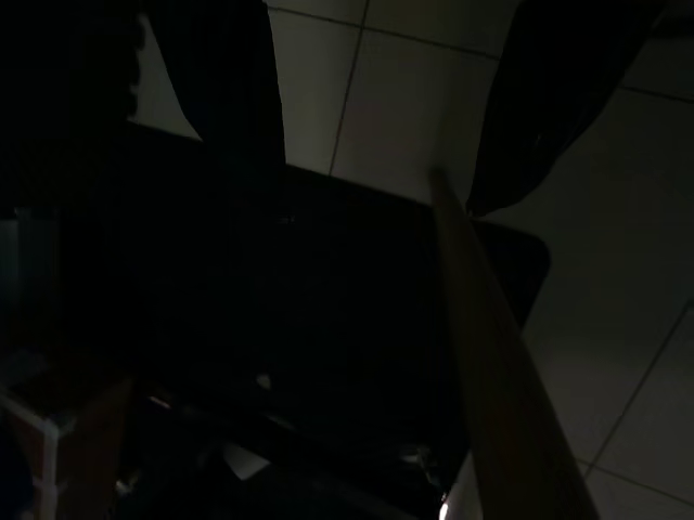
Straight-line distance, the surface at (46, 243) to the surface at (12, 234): 7.2 cm.
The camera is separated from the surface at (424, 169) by 70.7 cm.
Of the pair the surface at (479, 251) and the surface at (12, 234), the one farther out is the surface at (12, 234).
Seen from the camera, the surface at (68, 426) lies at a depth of 71.3 cm.
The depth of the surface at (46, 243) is 89.8 cm.
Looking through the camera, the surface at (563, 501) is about 17.2 cm away.
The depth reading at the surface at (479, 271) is 35.9 cm.
